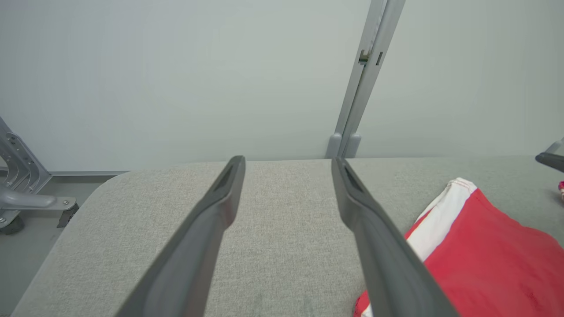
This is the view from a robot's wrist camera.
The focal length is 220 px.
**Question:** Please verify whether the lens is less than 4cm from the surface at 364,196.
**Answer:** No

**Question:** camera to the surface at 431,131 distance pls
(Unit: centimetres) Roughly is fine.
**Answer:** 74cm

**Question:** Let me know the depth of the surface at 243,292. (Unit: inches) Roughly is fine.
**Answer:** 9in

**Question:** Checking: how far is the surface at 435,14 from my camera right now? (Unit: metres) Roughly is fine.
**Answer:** 0.50m

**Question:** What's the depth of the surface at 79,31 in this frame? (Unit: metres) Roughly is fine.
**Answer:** 0.46m

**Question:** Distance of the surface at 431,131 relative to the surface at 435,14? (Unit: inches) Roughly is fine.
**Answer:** 15in

